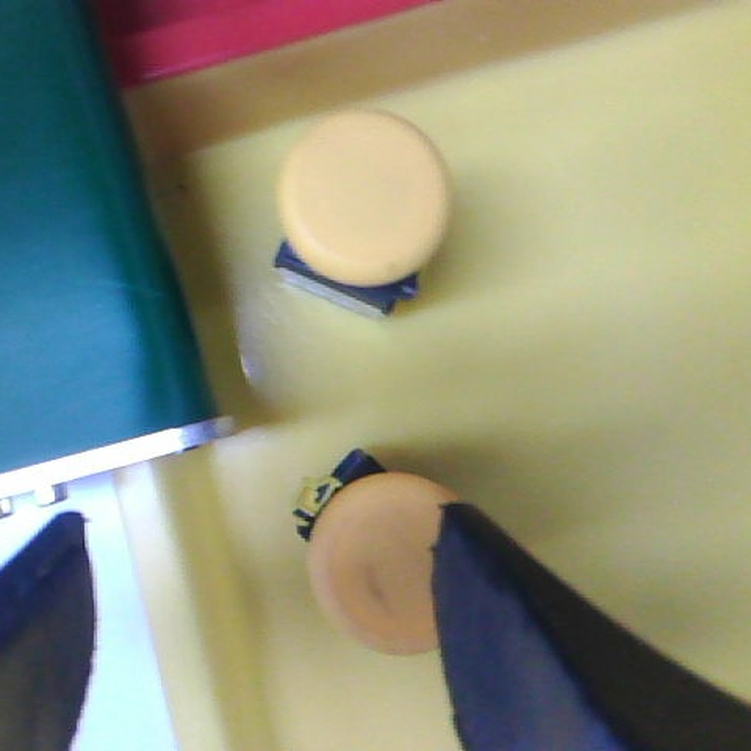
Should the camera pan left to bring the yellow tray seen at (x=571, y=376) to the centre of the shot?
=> no
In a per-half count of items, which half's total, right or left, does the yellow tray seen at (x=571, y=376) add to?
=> right
